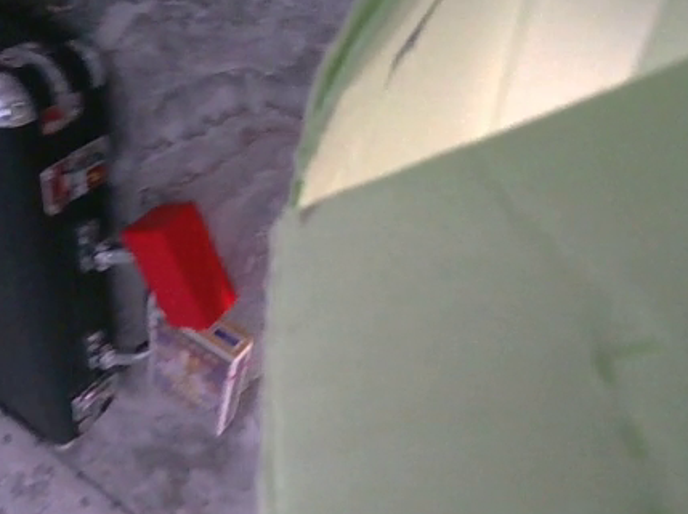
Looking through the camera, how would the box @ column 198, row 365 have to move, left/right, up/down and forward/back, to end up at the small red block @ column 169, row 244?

Left 0 inches, then up 2 inches, then back 3 inches

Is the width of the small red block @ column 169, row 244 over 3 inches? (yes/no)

No

